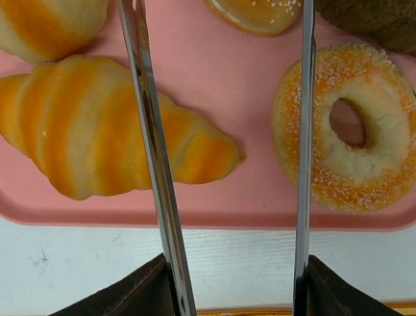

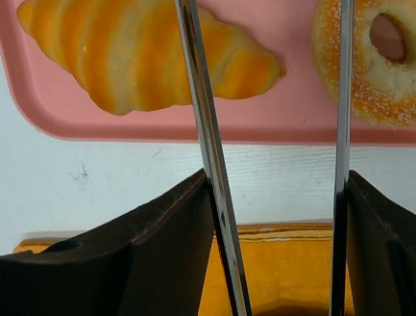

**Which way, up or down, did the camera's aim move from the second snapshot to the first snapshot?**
Up.

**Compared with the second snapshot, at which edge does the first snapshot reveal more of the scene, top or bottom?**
Top.

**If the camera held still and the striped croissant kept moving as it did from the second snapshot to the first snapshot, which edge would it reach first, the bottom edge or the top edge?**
The bottom edge.

